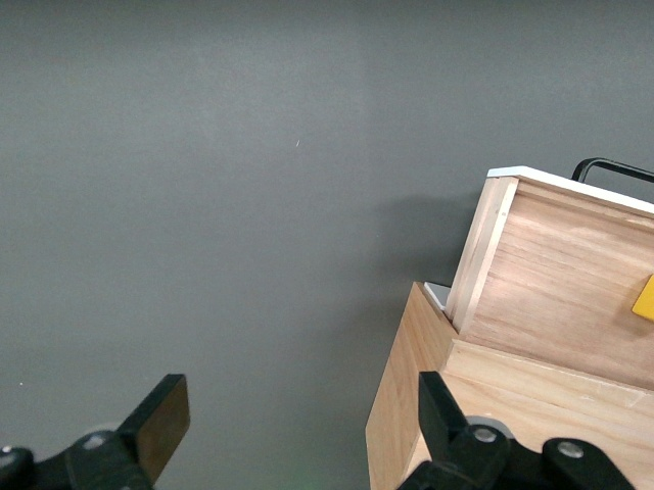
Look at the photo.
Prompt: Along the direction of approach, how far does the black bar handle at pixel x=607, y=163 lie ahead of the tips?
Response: 0.251 m

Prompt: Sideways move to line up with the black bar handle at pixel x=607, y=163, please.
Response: Right: 0.295 m

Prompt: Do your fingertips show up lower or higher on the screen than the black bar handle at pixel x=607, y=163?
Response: Lower

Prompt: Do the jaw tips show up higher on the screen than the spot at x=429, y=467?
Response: Yes

